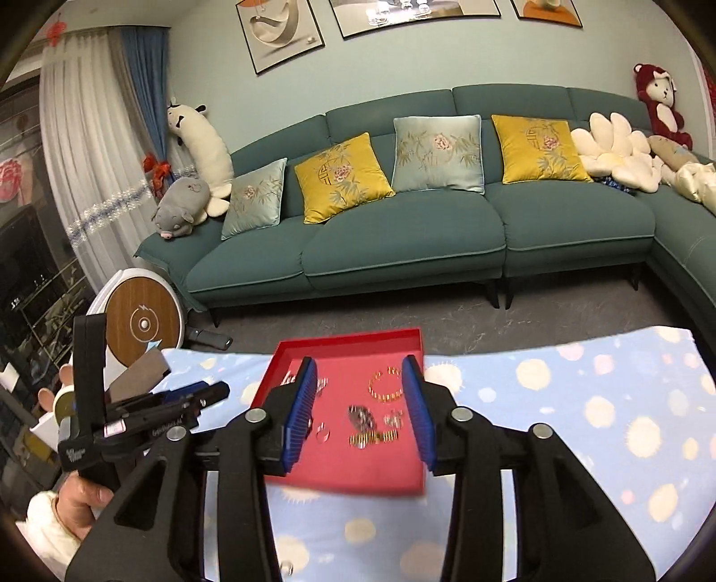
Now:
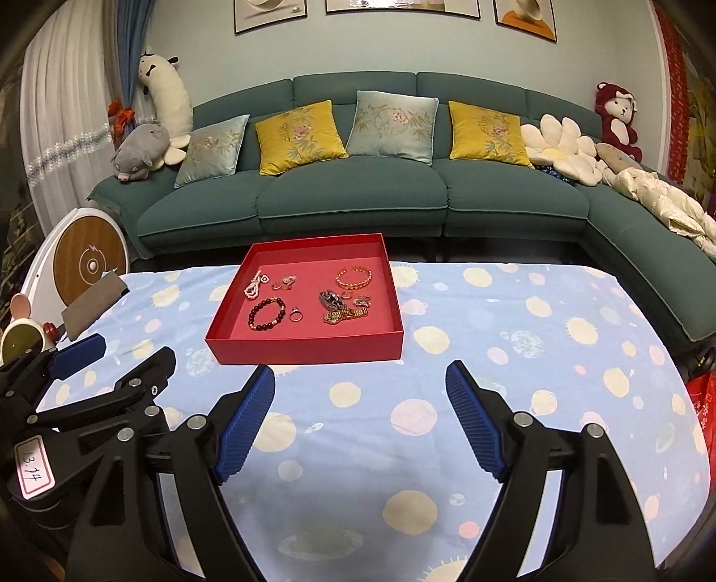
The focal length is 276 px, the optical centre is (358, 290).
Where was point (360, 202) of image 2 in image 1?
[410, 252]
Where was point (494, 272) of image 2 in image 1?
[553, 363]
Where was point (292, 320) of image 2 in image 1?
[318, 439]
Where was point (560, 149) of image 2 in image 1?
[615, 153]
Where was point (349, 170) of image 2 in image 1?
[397, 212]
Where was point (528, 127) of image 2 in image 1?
[579, 132]
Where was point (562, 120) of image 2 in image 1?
[610, 116]
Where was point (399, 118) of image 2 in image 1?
[443, 145]
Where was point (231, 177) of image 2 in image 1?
[275, 228]
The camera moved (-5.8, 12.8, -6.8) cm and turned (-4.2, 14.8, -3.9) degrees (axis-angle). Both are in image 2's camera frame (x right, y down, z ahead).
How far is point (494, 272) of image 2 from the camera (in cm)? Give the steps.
Match in image 1: (553, 363)
Lens distortion: too large to triangulate
Depth ≈ 45.2 cm
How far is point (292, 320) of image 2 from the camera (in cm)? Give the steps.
Match in image 1: (318, 439)
Lens distortion: too large to triangulate
Depth ≈ 39.0 cm
